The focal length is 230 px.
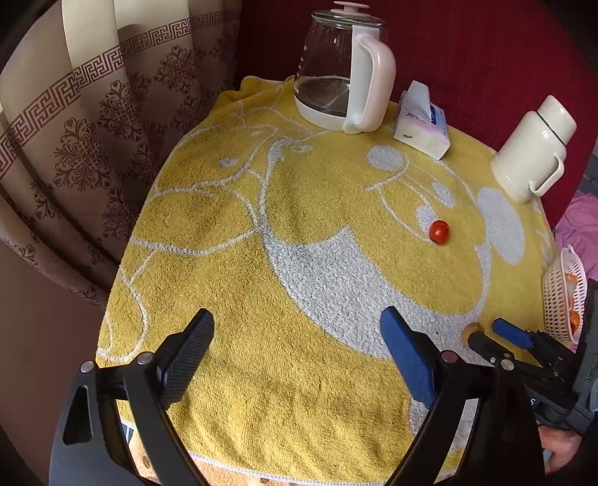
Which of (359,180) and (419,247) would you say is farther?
(359,180)

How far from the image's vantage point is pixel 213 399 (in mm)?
154

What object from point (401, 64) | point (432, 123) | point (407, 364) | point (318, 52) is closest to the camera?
point (407, 364)

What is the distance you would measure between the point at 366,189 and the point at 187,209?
0.688ft

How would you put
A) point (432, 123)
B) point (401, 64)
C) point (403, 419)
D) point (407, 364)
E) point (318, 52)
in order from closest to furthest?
1. point (407, 364)
2. point (403, 419)
3. point (318, 52)
4. point (432, 123)
5. point (401, 64)

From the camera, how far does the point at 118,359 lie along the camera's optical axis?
0.152m

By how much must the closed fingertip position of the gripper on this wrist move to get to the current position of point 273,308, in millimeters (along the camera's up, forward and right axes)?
(-21, 69, -21)

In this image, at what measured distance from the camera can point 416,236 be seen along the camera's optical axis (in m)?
0.245

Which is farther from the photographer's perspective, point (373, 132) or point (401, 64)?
point (401, 64)

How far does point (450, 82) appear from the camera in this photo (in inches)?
20.41

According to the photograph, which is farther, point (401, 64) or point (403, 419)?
point (401, 64)

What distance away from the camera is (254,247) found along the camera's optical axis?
222mm

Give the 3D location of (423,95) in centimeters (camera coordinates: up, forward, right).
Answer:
(27.0, 29.9, 22.8)

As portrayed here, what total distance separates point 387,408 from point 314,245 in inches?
7.02

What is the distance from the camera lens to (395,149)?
12.29 inches

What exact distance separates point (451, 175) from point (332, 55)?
257 millimetres

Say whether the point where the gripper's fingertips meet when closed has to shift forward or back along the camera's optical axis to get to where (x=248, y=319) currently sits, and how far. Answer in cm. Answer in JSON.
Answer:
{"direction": "forward", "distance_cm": 6.3}

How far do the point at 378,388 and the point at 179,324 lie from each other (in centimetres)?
18.9

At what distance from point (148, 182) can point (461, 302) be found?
635 millimetres

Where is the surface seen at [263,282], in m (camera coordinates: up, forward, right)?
(-0.034, 0.209, -0.030)

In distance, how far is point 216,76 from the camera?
56.8 cm

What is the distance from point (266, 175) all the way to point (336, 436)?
28.1cm

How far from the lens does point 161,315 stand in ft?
0.596

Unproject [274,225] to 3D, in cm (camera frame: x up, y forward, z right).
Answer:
(2.1, 23.4, -2.3)

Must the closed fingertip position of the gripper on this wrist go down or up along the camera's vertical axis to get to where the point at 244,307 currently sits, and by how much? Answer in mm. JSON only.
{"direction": "down", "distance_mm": 20}

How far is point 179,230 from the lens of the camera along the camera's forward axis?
0.734ft

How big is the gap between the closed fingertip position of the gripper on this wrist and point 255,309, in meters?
0.080
